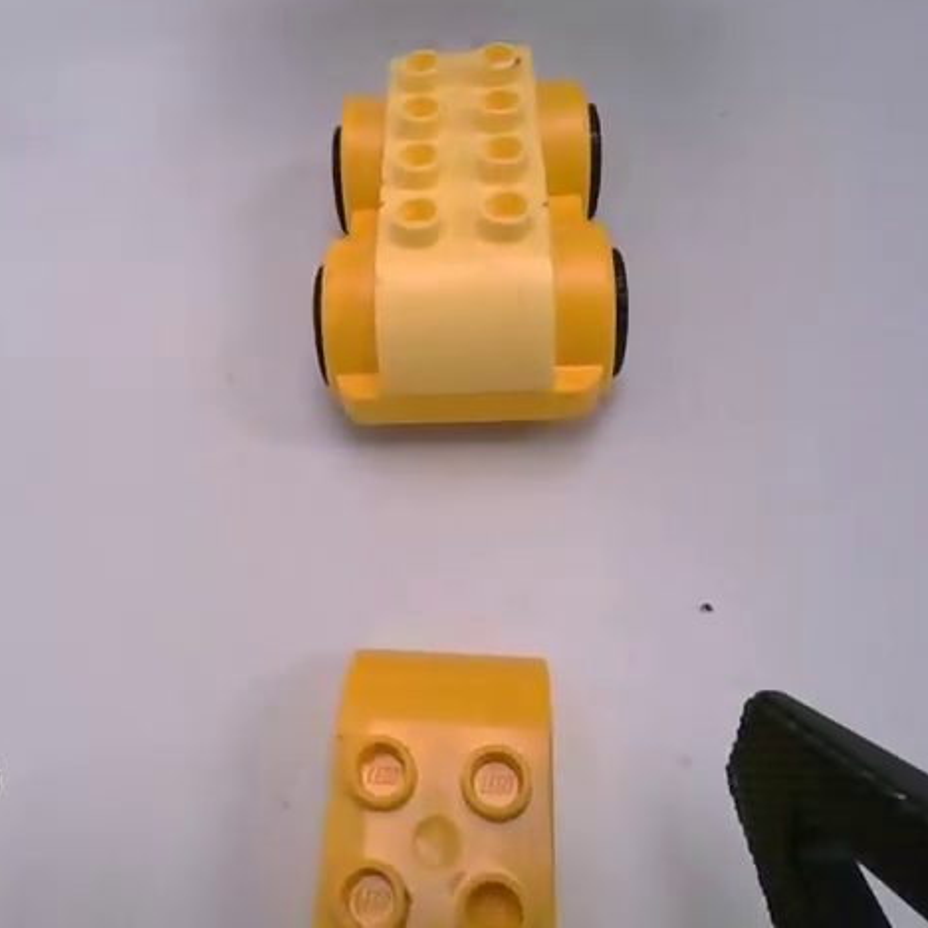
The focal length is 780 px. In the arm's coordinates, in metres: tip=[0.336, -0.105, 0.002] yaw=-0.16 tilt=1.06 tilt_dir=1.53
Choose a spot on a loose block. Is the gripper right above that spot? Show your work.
Loose block: at (437, 772)
Going straight down, the gripper lands at: (385, 766)
Offset right in the picture ≈ 0.007 m
Offset up in the picture ≈ -0.001 m
Picture right, in the arm's axes = (cos(yaw), sin(yaw)) = (cos(-0.16), sin(-0.16)) = (0.987, -0.159)
Picture up, in the arm's axes = (-sin(yaw), cos(yaw)) = (0.159, 0.987)
Move = offset right * picture right + offset up * picture up = 0.007 * (0.987, -0.159) + (-0.001) * (0.159, 0.987) = (0.007, -0.002) m
Goal = tip + move = (0.336, -0.105) + (0.007, -0.002) = (0.343, -0.107) m
Length of the move = sqrt(0.007^2 + (-0.002)^2) = 0.007 m
Lined up (within 0.02 m)? 0.007 < 0.02, so yes
